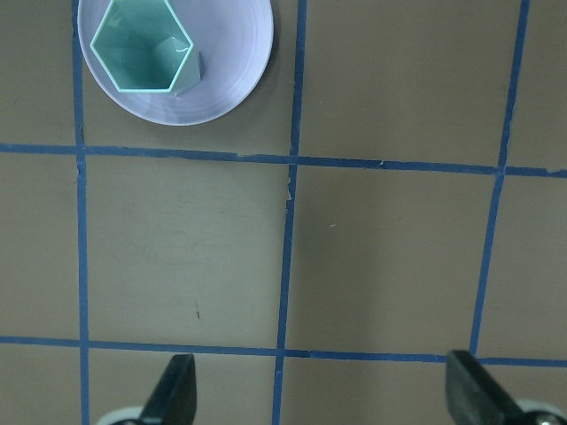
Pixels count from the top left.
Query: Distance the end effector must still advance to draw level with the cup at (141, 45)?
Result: 283 millimetres
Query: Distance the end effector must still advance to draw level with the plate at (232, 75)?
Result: 312 millimetres
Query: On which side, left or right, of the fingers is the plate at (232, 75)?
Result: left
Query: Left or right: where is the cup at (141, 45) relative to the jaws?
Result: left
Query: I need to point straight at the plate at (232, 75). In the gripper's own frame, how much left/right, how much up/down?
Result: left: 73 millimetres, up: 175 millimetres
